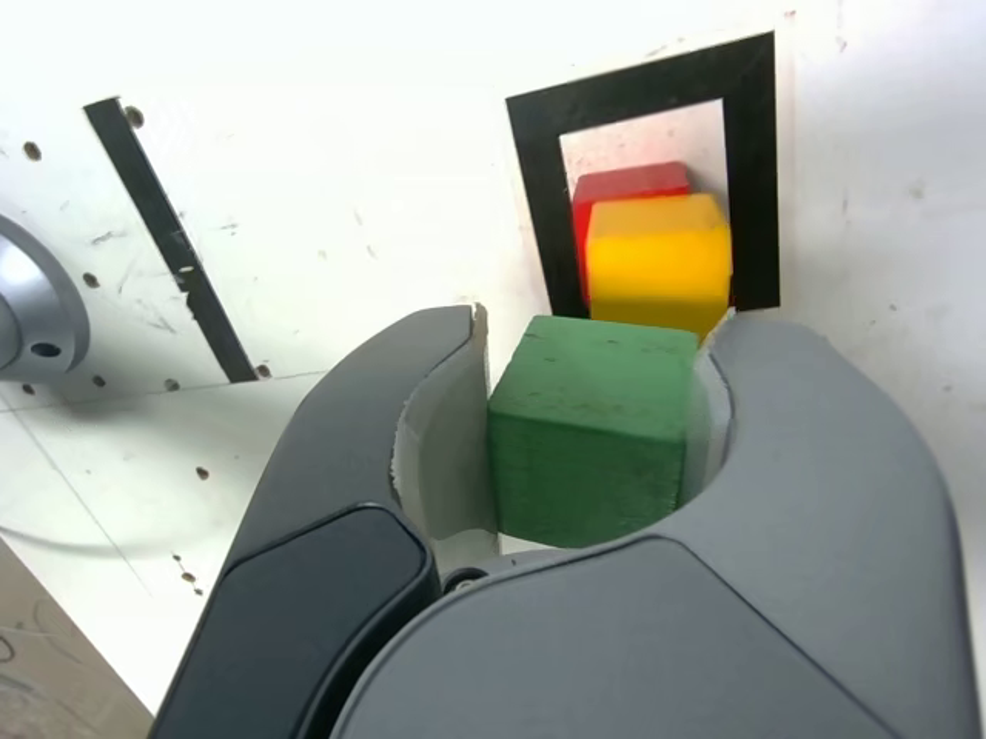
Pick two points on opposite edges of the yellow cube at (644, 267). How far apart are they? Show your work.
Physical span ≈ 4.2 cm
Endpoints: (587, 267), (731, 267)
Apparent span = 731 − 587 = 144 px
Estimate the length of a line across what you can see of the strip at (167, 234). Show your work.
Physical span ≈ 15.0 cm
Endpoints: (98, 101), (244, 381)
Apparent span = √((244 − 98)² + (381 − 101)²) = 316 px
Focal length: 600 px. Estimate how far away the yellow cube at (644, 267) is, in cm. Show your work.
Distance = focal length × physical span ÷ apparent span = 600 × 4.2 ÷ 144 = 17.5 cm
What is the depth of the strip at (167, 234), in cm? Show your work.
Distance = focal length × physical span ÷ apparent span = 600 × 15.0 ÷ 316 = 28.5 cm
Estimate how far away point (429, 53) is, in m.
0.231
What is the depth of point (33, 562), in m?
0.482
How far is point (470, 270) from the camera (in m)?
0.275
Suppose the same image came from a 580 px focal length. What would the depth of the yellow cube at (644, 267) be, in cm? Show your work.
Distance = focal length × physical span ÷ apparent span = 580 × 4.2 ÷ 144 = 16.9 cm
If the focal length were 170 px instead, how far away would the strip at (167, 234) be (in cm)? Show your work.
Distance = focal length × physical span ÷ apparent span = 170 × 15.0 ÷ 316 = 8.1 cm
